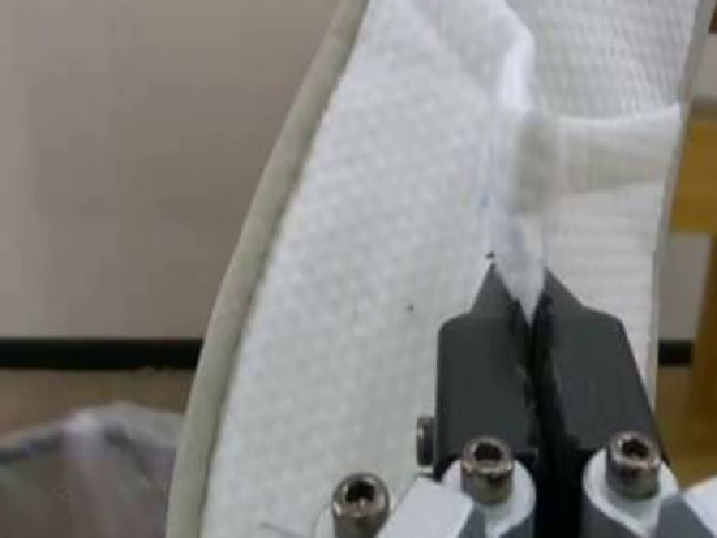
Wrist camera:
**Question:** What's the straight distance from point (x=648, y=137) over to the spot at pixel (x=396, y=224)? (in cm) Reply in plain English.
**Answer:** The direct distance between point (x=648, y=137) and the spot at pixel (x=396, y=224) works out to 7.0 centimetres.

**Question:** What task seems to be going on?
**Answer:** The robot seems to be pinching and handling a thin white material over a white textured item.

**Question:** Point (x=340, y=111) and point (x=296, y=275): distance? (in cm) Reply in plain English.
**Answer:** Going straight from point (x=340, y=111) to point (x=296, y=275) covers 3.3 centimetres.

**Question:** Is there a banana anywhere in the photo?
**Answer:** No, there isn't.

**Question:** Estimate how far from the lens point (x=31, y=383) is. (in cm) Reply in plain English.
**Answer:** The camera is separated from point (x=31, y=383) by 128.4 centimetres.

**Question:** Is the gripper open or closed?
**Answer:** The gripper's jaws look closed, with their tips together.

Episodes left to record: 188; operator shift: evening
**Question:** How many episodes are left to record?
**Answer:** 188 episodes

